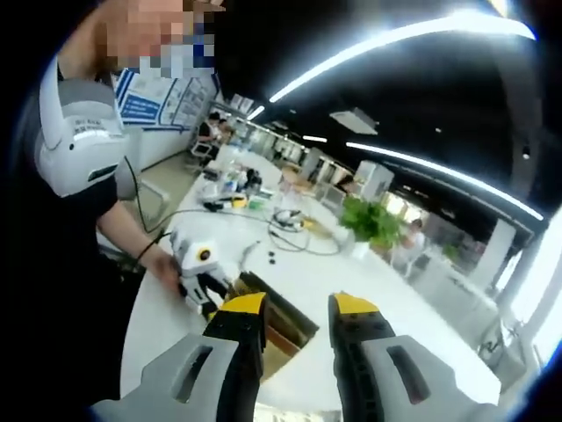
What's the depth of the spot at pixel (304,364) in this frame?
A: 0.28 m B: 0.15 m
A: 0.28 m
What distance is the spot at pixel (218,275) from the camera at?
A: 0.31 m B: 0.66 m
A: 0.31 m
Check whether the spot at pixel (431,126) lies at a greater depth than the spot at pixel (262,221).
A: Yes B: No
A: Yes
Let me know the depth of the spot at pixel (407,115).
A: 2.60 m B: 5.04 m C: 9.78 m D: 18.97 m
A: 2.60 m
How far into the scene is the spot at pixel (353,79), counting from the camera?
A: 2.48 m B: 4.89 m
A: 2.48 m
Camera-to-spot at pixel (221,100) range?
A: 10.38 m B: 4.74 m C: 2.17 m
B: 4.74 m
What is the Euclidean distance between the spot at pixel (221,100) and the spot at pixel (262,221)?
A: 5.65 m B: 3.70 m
A: 5.65 m
